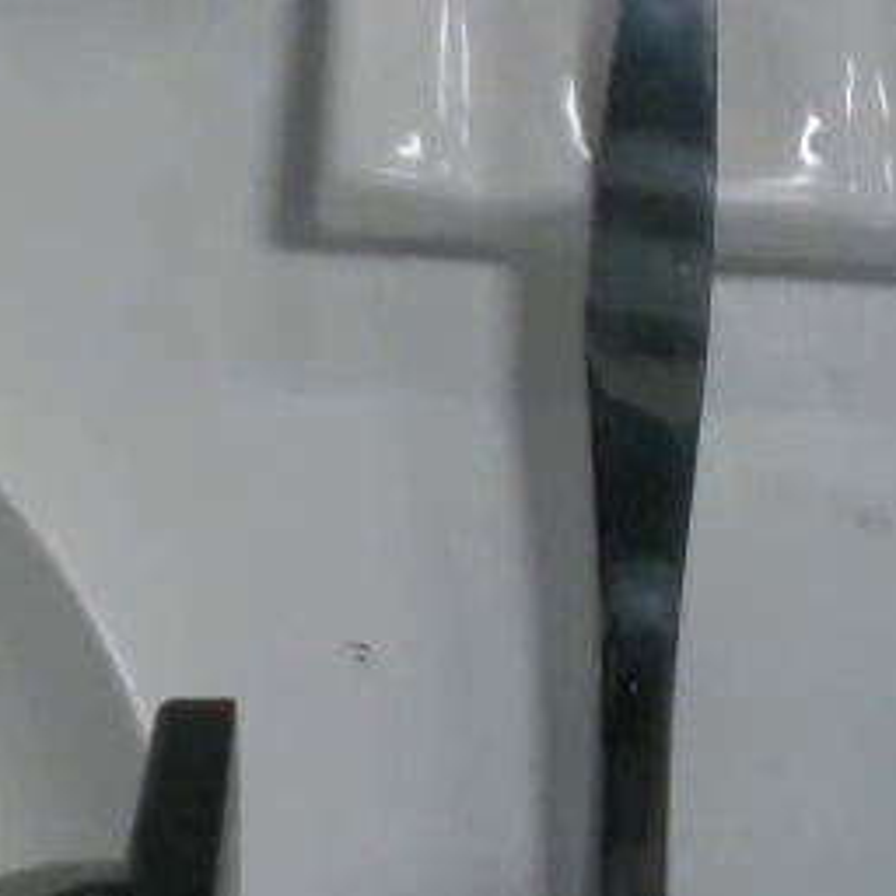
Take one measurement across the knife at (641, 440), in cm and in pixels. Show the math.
Real size ≈ 1.5 cm
Edges: (594, 437), (698, 444)
Apparent size = sqrt((698 - 594)^2 + (444 - 437)^2) = 104 px
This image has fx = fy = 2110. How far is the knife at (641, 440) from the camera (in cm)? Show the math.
Distance from the camera = focal length * real size / apparent size = 2110 * 1.5 / 104 = 30.4 cm
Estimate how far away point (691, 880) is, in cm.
30.0
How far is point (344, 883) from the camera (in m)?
0.30
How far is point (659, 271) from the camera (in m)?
0.30
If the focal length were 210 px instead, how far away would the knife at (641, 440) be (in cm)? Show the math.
Distance from the camera = focal length * real size / apparent size = 210 * 1.5 / 104 = 3.0 cm
